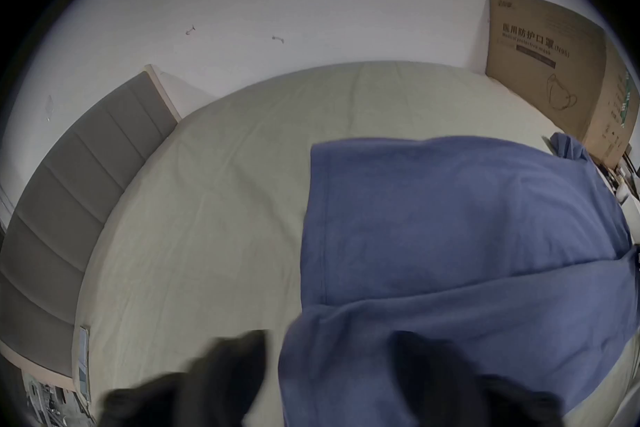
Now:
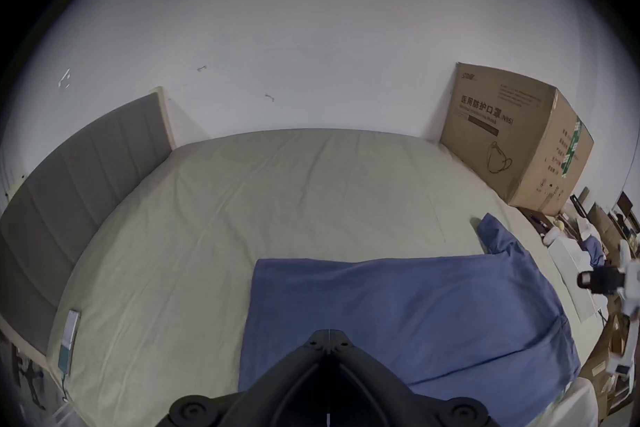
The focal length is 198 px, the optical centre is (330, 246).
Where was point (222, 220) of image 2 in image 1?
[232, 172]
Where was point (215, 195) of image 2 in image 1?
[222, 145]
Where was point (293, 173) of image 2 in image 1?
[328, 100]
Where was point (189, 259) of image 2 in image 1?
[187, 239]
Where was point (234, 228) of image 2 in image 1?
[250, 179]
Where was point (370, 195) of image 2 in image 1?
[445, 117]
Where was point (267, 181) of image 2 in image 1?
[293, 114]
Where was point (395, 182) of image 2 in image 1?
[466, 105]
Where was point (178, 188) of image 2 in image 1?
[180, 153]
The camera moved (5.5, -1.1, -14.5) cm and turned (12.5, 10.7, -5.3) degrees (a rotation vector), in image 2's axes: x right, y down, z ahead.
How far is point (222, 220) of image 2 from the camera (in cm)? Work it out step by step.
Match in image 1: (232, 172)
Lens distortion: too large to triangulate
Depth by eye: about 37.5 cm
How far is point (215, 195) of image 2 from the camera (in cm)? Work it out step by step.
Match in image 1: (222, 145)
Lens distortion: too large to triangulate
Depth by eye: about 44.0 cm
